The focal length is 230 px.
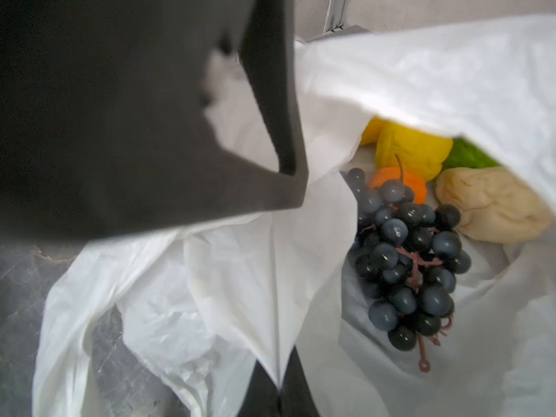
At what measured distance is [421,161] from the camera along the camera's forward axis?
229 millimetres

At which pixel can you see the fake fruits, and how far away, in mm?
(426, 216), 194 mm

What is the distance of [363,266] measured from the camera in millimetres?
203

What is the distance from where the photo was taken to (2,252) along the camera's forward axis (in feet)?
0.70

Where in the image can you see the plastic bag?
[466, 72]

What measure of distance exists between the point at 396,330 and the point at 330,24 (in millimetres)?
641

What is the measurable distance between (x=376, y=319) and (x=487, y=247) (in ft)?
0.47

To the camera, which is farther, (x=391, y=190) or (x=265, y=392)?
(x=391, y=190)

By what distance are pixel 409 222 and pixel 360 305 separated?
0.254 ft

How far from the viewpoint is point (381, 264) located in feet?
0.62

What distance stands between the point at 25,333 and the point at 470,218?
1.305ft

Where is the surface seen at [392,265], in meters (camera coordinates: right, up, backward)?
(0.093, -0.043, -0.187)

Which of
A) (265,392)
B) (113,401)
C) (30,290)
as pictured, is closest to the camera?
(265,392)

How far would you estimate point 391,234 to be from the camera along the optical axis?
0.645 feet

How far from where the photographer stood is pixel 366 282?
0.20 meters

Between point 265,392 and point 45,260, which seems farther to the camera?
point 45,260

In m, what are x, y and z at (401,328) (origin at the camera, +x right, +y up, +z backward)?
(0.093, -0.085, -0.174)

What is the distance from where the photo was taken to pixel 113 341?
17.5cm

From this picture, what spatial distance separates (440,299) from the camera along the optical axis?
16.5 cm
